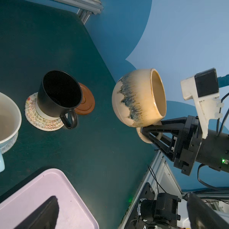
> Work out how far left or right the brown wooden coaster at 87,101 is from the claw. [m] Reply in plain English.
The horizontal offset in the image from the tool tip to the brown wooden coaster at 87,101 is 0.12 meters left.
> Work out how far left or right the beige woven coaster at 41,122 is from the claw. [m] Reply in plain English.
The horizontal offset in the image from the tool tip to the beige woven coaster at 41,122 is 0.20 meters left.
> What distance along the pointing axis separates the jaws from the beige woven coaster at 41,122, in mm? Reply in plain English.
The forward distance from the fingertips along the approach axis to the beige woven coaster at 41,122 is 236 millimeters.
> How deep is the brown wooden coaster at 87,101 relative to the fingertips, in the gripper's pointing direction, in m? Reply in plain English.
Ignoring sideways offset, the brown wooden coaster at 87,101 is ahead of the fingertips along the gripper's pointing direction by 0.37 meters.
